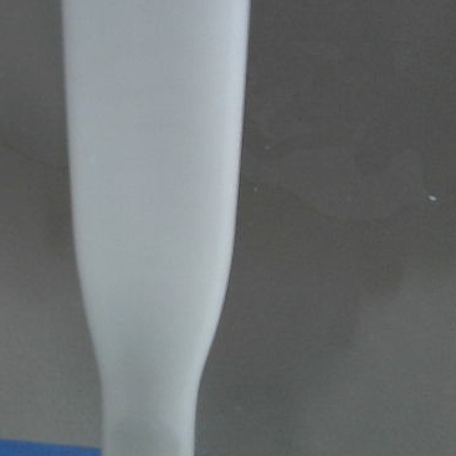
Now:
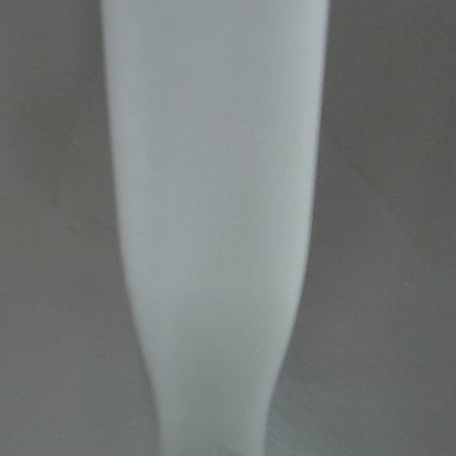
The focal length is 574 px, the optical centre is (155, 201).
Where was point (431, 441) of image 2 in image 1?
hidden
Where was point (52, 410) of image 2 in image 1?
out of view
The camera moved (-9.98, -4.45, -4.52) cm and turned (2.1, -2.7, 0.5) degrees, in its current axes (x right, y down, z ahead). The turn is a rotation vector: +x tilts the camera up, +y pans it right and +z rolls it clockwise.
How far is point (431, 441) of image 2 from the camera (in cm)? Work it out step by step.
Match in image 1: hidden, so can't triangulate
Depth by eye ≈ 24.3 cm
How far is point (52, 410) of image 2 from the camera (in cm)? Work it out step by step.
Match in image 1: out of view, so can't triangulate
Depth by eye ≈ 26.1 cm
